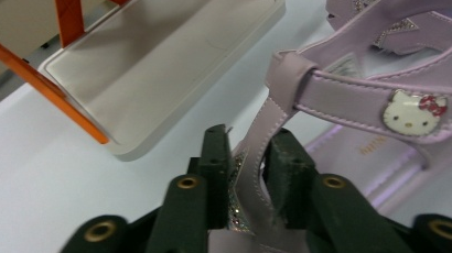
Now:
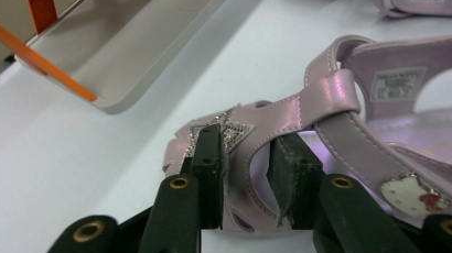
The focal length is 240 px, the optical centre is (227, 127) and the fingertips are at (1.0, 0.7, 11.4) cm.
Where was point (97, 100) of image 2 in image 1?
[108, 143]
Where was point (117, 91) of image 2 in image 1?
[131, 136]
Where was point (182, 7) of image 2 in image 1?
[212, 41]
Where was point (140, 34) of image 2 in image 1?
[164, 67]
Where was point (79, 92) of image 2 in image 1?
[90, 131]
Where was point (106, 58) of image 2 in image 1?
[125, 91]
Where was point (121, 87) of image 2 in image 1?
[136, 131]
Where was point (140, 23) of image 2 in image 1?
[166, 53]
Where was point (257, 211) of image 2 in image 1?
out of view
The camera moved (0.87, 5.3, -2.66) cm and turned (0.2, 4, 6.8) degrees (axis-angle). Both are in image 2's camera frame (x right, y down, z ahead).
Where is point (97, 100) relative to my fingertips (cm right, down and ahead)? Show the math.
In image 1: (108, 143)
Lens distortion: small
Without the rotation = (108, 143) rotated by (-0.2, -4, -6.8) degrees = (89, 160)
Parallax in y = 160 − 100 = 60 px
Pixels from centre = 160 − 127 = 33 px
Depth = (focal length × move down − pixels from centre × move ahead) / parallax = (240 × 5.3 − 33 × (-2.66)) / 60 = (1272 − (-87.78)) / 60 = 1359.78 / 60 = 22.7 cm
Right of the camera = (x − centre x) × depth / focal length = (97 − 227) × 22.7 / 240 = -12.3 cm
Down from the camera = (y − centre y) × depth / focal length = (100 − 127) × 22.7 / 240 = -2.6 cm
From the fingertips = (right, down, depth) − fingertips = (-12.3, -2.6, 22.7) − (1.0, 0.7, 11.4) = (-13.3, -3.3, 11.3) cm
Is that point where the fingertips would close? no
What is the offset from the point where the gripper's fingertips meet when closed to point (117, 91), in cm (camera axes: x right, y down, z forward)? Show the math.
In image 1: (131, 136)
Lens distortion: small
Without the rotation = (131, 136) rotated by (-0.2, -4, -6.8) degrees = (113, 150)
Parallax in y = 150 − 91 = 59 px
Pixels from centre = 150 − 127 = 23 px
Depth = (focal length × move down − pixels from centre × move ahead) / parallax = (240 × 5.3 − 23 × (-2.66)) / 59 = (1272 − (-61.18)) / 59 = 1333.18 / 59 = 22.6 cm
Right of the camera = (x − centre x) × depth / focal length = (117 − 227) × 22.6 / 240 = -10.4 cm
Down from the camera = (y − centre y) × depth / focal length = (91 − 127) × 22.6 / 240 = -3.4 cm
From the fingertips = (right, down, depth) − fingertips = (-10.4, -3.4, 22.6) − (1.0, 0.7, 11.4) = (-11.4, -4.1, 11.2) cm
Is that point where the fingertips would close? no
